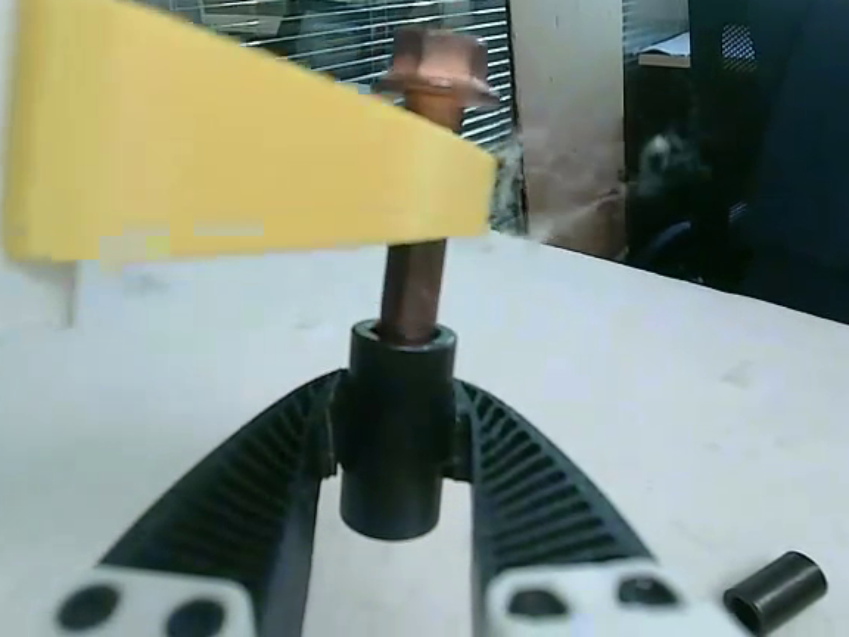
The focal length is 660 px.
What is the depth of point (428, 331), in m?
0.132
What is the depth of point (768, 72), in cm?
58.5
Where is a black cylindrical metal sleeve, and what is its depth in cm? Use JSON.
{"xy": [394, 412], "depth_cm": 12.7}
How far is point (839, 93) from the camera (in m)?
0.535
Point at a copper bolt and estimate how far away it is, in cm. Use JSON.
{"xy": [439, 68], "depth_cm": 11.9}
